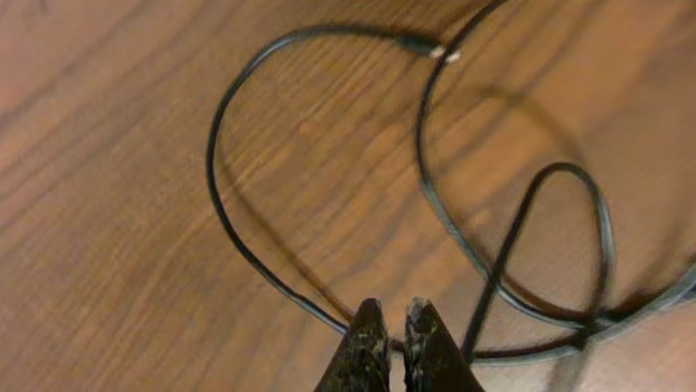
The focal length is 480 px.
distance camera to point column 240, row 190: 28 cm.
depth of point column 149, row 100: 29 cm.
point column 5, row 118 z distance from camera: 31 cm.
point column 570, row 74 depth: 23 cm.
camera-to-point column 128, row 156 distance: 29 cm.
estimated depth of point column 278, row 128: 27 cm.
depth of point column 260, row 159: 27 cm.
